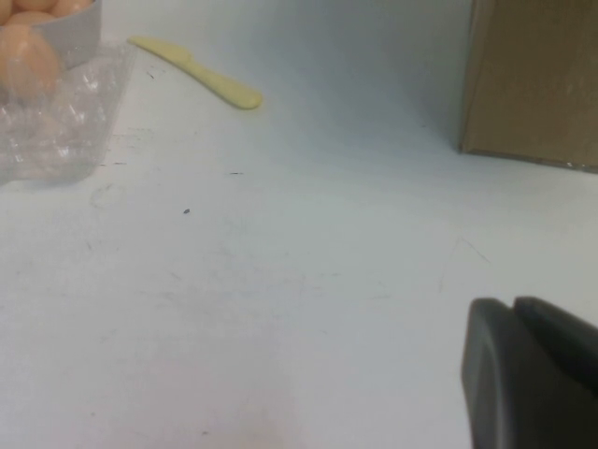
Prompt: Find the box and give the pixel.
Response: (57, 131)

